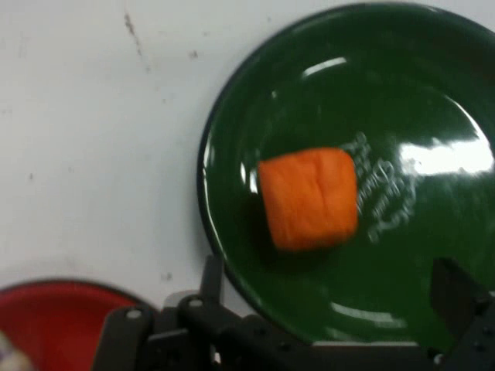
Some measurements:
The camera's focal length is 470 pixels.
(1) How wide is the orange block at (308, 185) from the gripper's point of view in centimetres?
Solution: Approximately 5.3 centimeters
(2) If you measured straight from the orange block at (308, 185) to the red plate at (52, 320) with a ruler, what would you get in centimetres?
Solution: Approximately 17.8 centimeters
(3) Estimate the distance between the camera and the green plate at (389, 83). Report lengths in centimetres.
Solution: Approximately 32.2 centimeters
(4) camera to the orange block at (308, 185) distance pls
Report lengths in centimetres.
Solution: Approximately 26.4 centimeters
